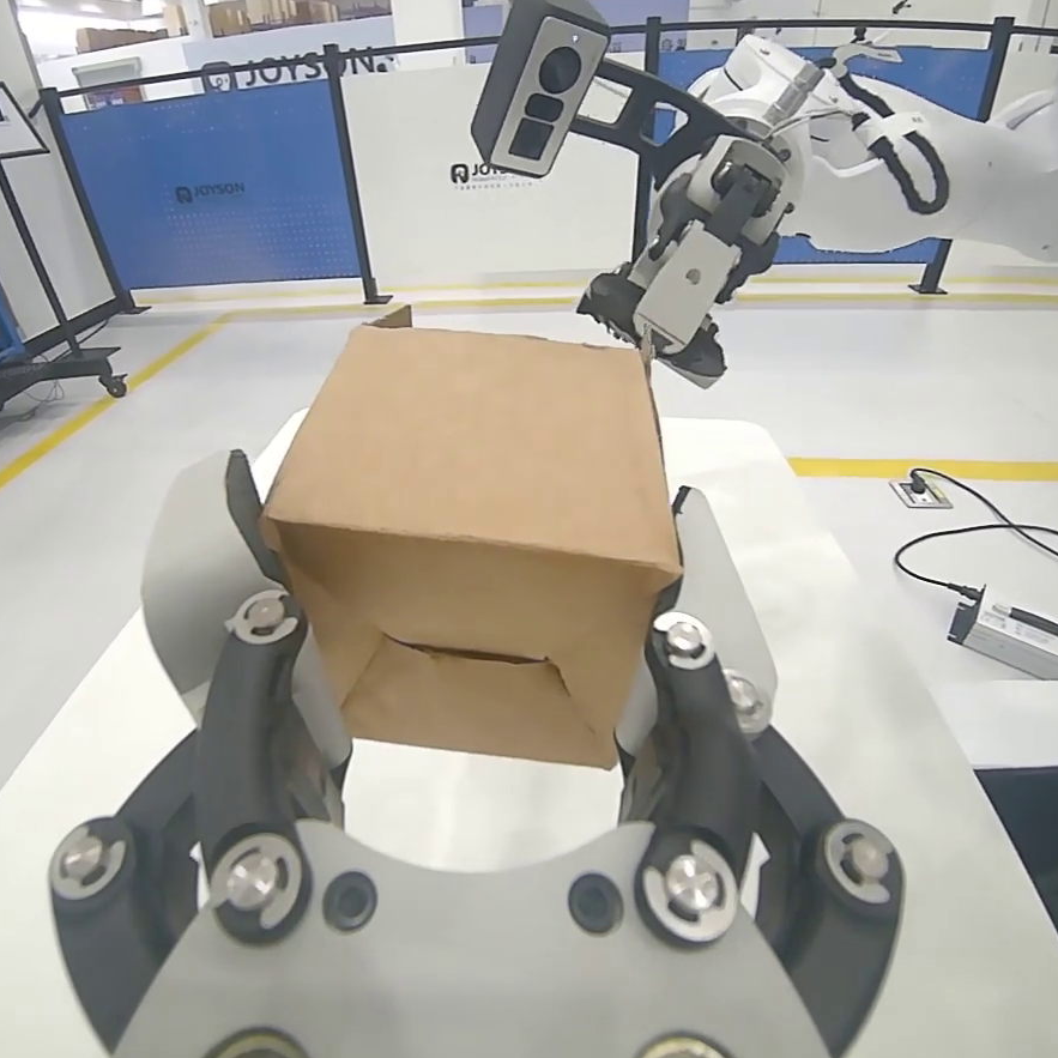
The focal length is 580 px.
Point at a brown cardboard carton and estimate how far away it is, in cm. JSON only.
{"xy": [469, 520], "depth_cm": 10.1}
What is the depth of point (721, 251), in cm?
19.9
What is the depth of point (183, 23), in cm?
379.0
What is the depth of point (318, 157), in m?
2.75
